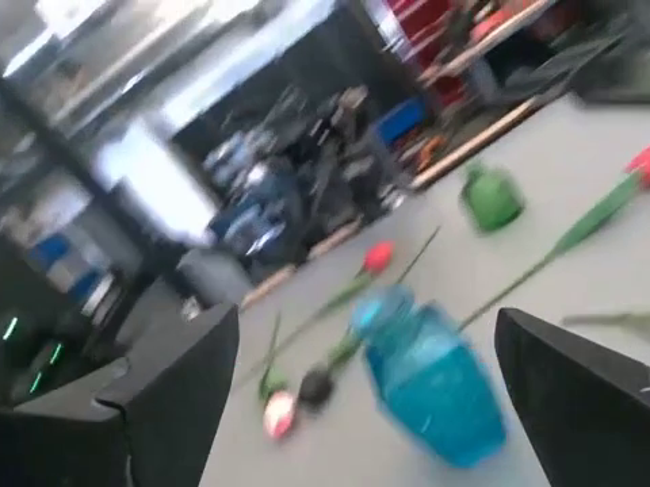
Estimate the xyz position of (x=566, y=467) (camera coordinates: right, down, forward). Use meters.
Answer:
(0.044, 0.041, 0.079)

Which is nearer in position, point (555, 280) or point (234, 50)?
point (555, 280)

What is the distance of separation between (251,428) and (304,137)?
14.43 inches

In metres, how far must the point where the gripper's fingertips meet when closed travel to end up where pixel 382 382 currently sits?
0.179

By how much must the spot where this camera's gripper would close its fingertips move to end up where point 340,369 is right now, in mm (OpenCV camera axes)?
(6, 123, 380)

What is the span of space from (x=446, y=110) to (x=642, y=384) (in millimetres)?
4632

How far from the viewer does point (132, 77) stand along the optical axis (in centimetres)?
435.7

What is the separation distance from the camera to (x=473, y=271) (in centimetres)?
49.1

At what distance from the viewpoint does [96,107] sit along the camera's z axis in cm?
441.6

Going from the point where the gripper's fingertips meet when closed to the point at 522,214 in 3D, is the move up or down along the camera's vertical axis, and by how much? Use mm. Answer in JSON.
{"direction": "up", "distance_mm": 54}

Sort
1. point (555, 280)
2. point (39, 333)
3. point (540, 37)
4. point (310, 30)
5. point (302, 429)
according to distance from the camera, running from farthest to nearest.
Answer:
point (310, 30) > point (540, 37) > point (39, 333) > point (302, 429) > point (555, 280)

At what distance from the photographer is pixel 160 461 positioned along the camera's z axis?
6.8cm

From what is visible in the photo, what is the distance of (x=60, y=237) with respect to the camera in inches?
167.99

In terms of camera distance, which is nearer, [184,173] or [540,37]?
[540,37]

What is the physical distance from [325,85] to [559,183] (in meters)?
4.121

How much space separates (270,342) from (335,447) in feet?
0.972

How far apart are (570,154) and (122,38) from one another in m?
4.716

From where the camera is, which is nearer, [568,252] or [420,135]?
[568,252]

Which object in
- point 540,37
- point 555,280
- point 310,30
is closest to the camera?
point 555,280

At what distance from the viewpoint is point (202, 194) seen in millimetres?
4768

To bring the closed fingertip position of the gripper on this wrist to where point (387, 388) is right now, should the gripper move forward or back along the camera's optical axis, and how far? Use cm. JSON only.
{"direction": "forward", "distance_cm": 15.9}

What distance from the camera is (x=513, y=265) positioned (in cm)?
45.1

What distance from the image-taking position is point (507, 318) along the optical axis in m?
0.101

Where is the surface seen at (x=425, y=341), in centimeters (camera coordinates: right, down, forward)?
(6.3, 6.1, 27.0)

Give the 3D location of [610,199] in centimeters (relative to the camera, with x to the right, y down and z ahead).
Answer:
(27.4, -4.2, 41.3)

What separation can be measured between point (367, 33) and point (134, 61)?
2.307 m

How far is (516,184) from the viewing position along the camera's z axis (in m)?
0.595
